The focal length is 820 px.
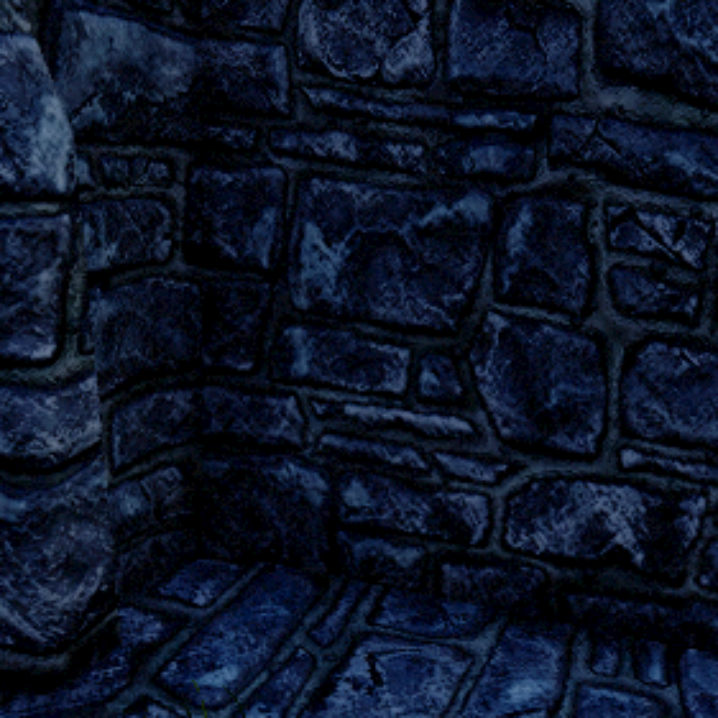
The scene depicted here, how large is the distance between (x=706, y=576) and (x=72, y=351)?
345 cm

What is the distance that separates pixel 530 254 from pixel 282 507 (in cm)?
222

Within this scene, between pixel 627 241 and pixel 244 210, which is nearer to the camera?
pixel 627 241

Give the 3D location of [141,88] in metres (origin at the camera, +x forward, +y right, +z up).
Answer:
(4.43, -1.05, 1.35)

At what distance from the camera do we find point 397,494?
491 cm

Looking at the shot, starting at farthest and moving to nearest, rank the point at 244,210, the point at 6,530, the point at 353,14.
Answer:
the point at 244,210 > the point at 353,14 > the point at 6,530

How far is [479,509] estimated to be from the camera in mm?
4731

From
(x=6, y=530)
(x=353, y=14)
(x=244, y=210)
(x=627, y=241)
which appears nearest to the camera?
(x=6, y=530)

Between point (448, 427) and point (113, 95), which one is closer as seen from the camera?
point (113, 95)

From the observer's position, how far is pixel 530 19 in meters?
4.11

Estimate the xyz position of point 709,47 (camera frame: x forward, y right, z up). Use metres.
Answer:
(3.83, 1.70, 1.50)

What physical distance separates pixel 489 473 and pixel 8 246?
2649 millimetres

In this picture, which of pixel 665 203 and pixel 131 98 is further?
pixel 131 98

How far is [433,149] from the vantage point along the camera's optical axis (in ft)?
14.5

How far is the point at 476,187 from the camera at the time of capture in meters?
4.37

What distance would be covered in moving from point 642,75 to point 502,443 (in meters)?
2.07

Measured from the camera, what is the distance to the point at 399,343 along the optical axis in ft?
15.4

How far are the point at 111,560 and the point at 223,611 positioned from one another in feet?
2.63

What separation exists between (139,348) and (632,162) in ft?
9.17

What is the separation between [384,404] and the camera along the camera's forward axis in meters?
4.82

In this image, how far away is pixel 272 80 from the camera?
4.67 meters

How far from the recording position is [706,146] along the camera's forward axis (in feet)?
12.8

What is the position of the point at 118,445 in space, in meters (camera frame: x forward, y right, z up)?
(4.62, -1.25, -0.48)
